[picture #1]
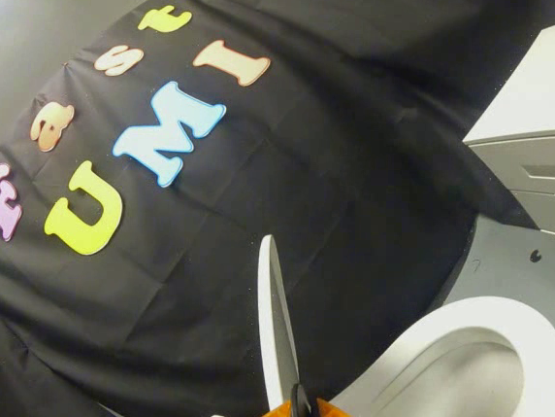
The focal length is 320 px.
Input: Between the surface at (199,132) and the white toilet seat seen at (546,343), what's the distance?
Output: roughly 1130 mm
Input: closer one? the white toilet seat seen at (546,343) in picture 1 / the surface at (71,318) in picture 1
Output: the white toilet seat seen at (546,343) in picture 1
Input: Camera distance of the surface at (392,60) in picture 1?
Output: roughly 972 mm
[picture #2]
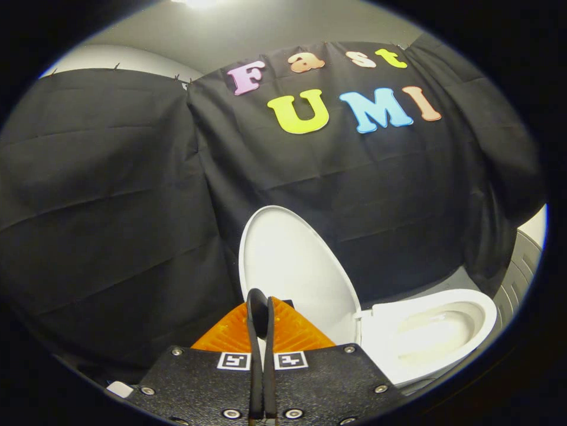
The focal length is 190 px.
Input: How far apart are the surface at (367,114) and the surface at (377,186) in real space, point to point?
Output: roughly 446 mm
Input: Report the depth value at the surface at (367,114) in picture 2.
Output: roughly 835 mm
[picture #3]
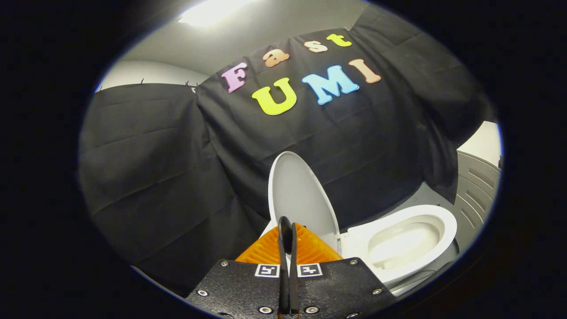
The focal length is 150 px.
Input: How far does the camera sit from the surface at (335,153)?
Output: roughly 965 mm
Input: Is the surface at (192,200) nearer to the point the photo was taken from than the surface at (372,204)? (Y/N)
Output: Y
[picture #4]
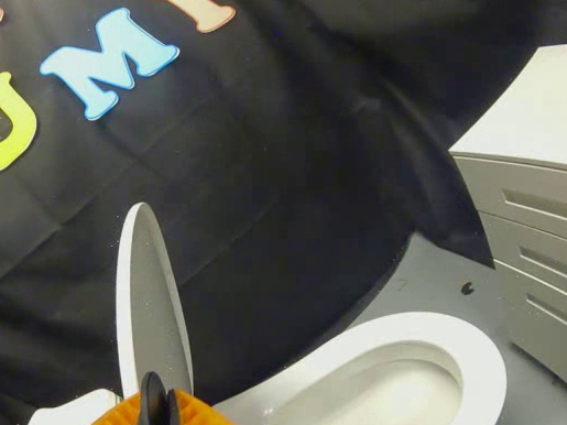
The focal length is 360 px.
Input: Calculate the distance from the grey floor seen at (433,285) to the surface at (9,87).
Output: roughly 1585 mm
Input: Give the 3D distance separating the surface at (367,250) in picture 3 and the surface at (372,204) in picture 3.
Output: roughly 742 mm
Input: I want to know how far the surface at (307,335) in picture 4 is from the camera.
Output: roughly 1218 mm
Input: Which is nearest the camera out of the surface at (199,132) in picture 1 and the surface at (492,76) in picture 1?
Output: the surface at (492,76) in picture 1
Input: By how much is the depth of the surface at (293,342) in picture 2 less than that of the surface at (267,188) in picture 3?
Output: 958 mm
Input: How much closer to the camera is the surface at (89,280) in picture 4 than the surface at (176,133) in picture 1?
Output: 190 mm
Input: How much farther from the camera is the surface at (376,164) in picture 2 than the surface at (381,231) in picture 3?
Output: 429 mm
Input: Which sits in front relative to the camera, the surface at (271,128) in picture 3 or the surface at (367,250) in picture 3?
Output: the surface at (367,250) in picture 3
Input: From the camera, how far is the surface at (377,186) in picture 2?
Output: roughly 895 mm
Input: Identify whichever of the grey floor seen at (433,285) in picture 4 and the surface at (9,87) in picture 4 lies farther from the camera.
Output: the grey floor seen at (433,285) in picture 4
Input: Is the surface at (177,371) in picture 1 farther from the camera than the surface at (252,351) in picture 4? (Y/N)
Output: N
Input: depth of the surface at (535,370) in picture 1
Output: roughly 210 mm
